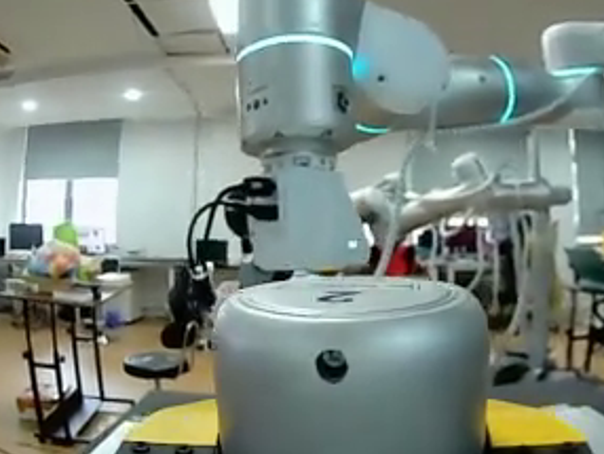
(1) Depth of the point at (72, 444) from the viewer, in cm? No need to be exact.
Solution: 180 centimeters
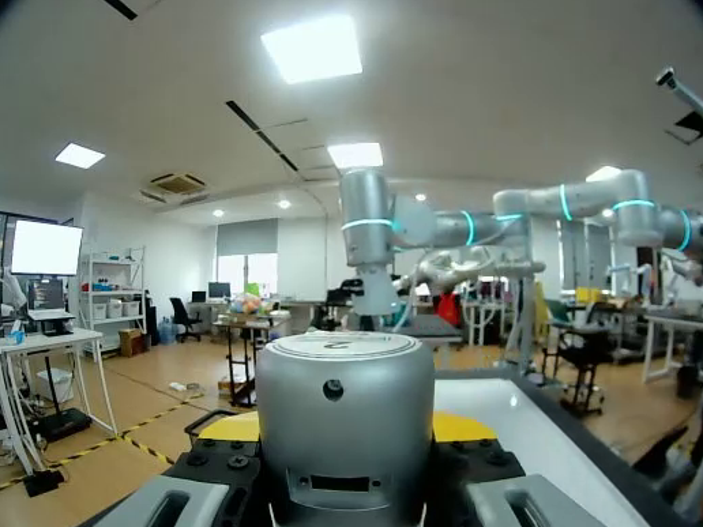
(2) Depth of the point at (518, 142) from the viewer, in cm? No need to be exact.
Solution: 267 centimeters
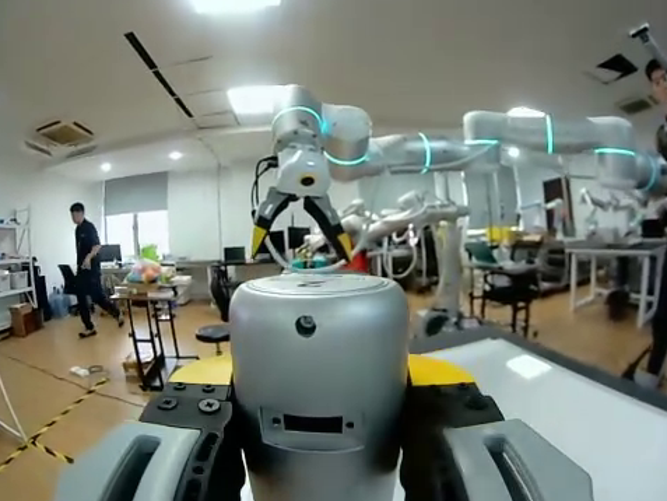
(3) Depth of the point at (540, 20) from the viewer, in cm? No need to be exact.
Solution: 136 centimeters
